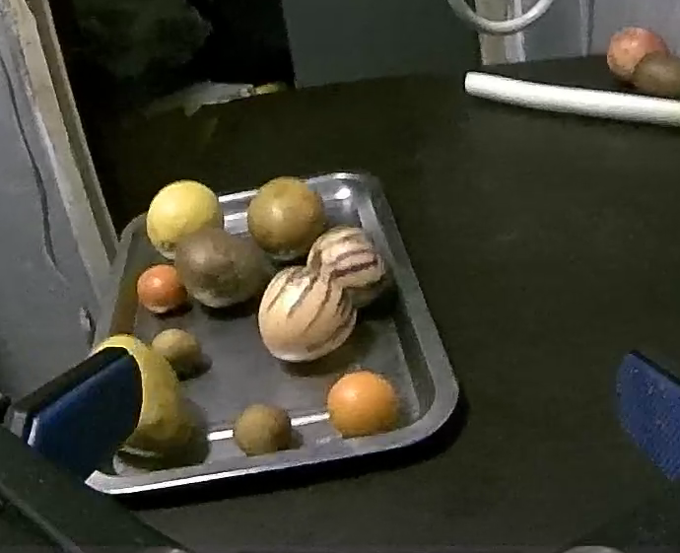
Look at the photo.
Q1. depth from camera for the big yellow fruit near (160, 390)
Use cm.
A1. approx. 36.9 cm

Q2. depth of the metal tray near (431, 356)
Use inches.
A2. approx. 15.7 in

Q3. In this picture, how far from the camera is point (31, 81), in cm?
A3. approx. 111.2 cm

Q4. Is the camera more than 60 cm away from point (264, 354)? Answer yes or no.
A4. no

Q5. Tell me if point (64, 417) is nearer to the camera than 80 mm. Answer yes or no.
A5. no

